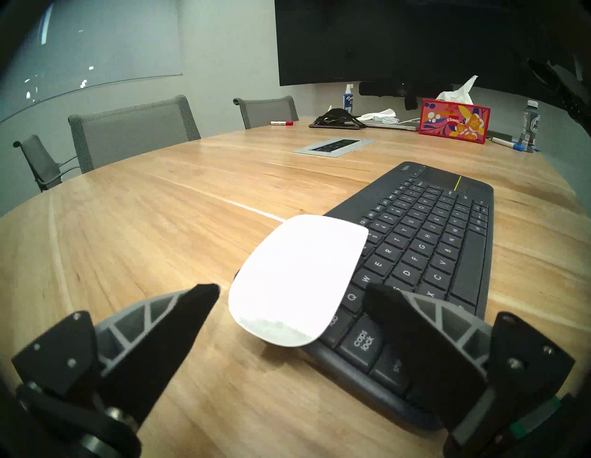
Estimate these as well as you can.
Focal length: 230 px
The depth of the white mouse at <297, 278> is 12 cm.
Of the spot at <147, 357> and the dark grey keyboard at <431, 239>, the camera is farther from the dark grey keyboard at <431, 239>.
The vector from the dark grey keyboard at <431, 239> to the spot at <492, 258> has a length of 6 cm.
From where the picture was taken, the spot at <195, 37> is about 184 cm away.
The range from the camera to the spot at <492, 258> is 17 cm.
